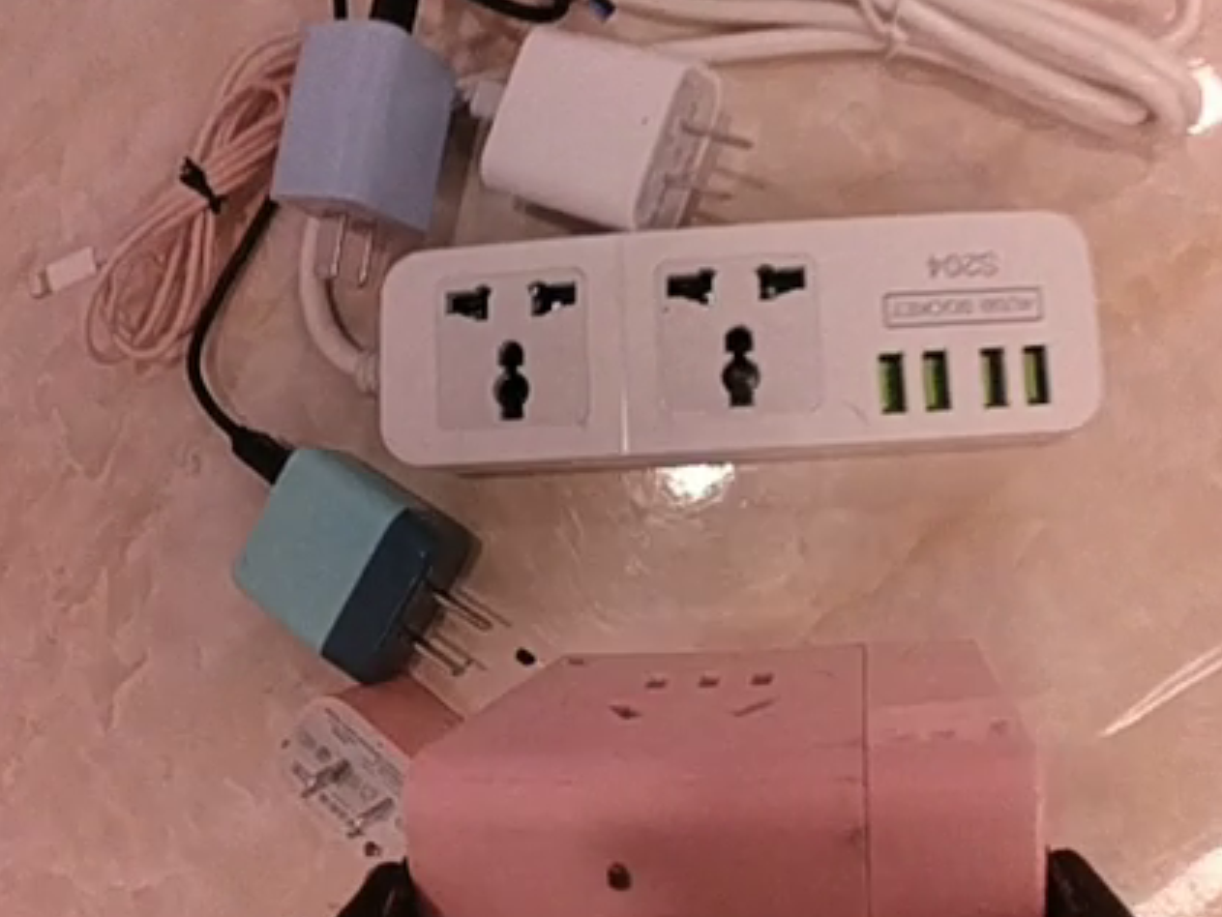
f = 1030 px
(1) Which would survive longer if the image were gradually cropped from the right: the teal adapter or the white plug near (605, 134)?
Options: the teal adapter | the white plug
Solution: the teal adapter
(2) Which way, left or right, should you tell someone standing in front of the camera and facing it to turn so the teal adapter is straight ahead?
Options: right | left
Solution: right
